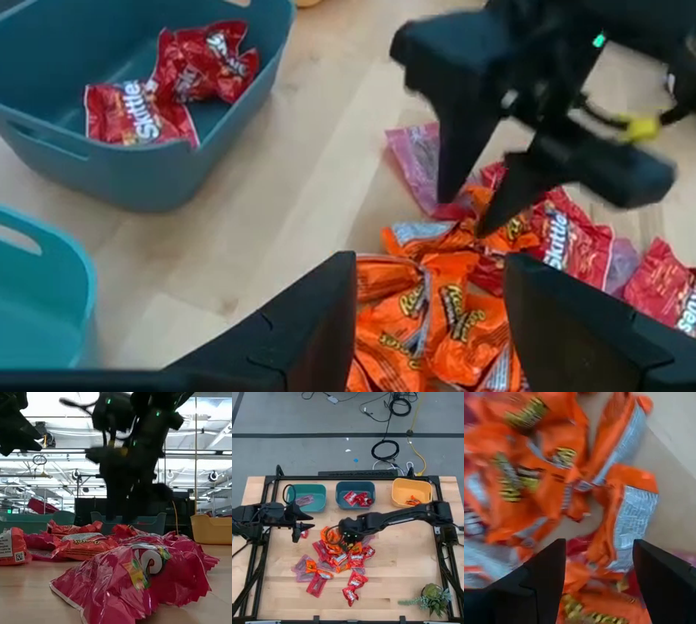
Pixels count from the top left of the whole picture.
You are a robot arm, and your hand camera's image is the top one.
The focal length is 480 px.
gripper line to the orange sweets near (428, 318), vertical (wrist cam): Down by 11.8 cm.
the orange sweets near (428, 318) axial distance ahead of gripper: 15.2 cm.
